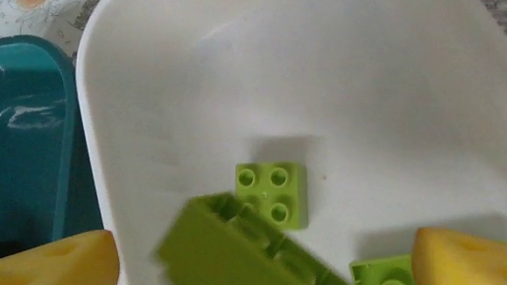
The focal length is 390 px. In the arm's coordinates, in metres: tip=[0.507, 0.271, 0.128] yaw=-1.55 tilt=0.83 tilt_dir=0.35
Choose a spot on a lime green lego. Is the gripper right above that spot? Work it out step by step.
Lime green lego: pixel (384, 282)
Going straight down, the gripper lands at: (335, 240)
Error right in the picture ≈ 0.022 m
Error up in the picture ≈ -0.016 m
Picture right, in the arm's axes = (cos(yaw), sin(yaw)) = (cos(-1.55), sin(-1.55)) = (0.021, -1.000)
Picture up, in the arm's axes = (-sin(yaw), cos(yaw)) = (1.000, 0.021)
Move = error right × picture right + error up × picture up = 0.022 × (0.021, -1.000) + (-0.016) × (1.000, 0.021) = (-0.016, -0.022) m
Target = tip + move = (0.507, 0.271) + (-0.016, -0.022) = (0.491, 0.249) m
Length of the move = √((-0.016)² + (-0.022)²) = 0.027 m
Lined up (within 0.02 m)? 0.027 ≥ 0.02, so no
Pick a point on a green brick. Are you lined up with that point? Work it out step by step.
Green brick: pixel (273, 188)
Going straight down, the gripper lands at: (335, 240)
Error right in the picture ≈ -0.023 m
Error up in the picture ≈ 0.024 m
Picture right, in the arm's axes = (cos(yaw), sin(yaw)) = (cos(-1.55), sin(-1.55)) = (0.021, -1.000)
Picture up, in the arm's axes = (-sin(yaw), cos(yaw)) = (1.000, 0.021)
Move = error right × picture right + error up × picture up = -0.023 × (0.021, -1.000) + 0.024 × (1.000, 0.021) = (0.024, 0.024) m
Target = tip + move = (0.507, 0.271) + (0.024, 0.024) = (0.531, 0.295) m
Length of the move = √(0.024² + 0.024²) = 0.034 m
Lined up (within 0.02 m)? 0.034 ≥ 0.02, so no
